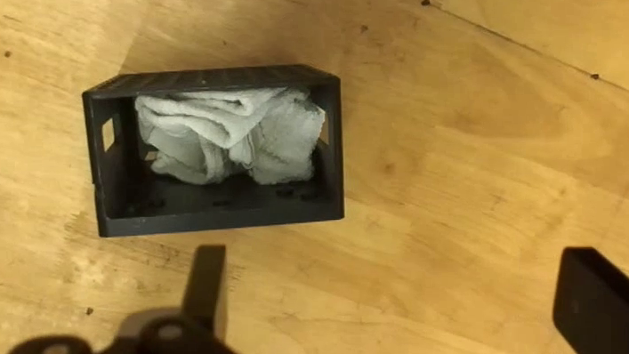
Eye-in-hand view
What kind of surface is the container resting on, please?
It is resting on a light wooden surface.
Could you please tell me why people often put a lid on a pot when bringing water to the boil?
A lid keeps the heat in, so the water boils sooner.
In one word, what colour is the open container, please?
Black
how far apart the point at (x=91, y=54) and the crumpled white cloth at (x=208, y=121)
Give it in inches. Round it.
around 6 inches
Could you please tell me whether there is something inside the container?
Yes, there is some crumpled fabric inside it.
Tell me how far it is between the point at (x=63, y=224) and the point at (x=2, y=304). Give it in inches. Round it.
around 3 inches
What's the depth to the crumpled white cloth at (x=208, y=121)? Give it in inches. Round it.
around 14 inches
